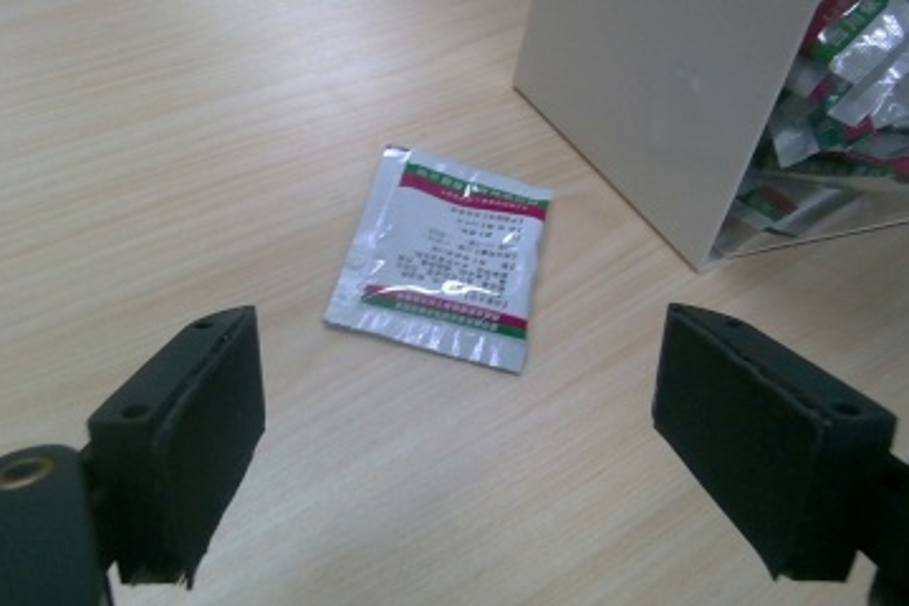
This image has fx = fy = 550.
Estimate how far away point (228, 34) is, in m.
0.268
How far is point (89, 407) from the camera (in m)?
0.170
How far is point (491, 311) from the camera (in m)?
0.191
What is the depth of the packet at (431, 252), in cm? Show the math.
Actual span: about 6.8 cm
Opposite edges: (358, 233), (533, 280)
Span in the image = sqrt((533 - 358)^2 + (280 - 233)^2) = 181 px
Depth = focal length * actual span / span in the image = 550 * 6.8 / 181 = 20.7 cm
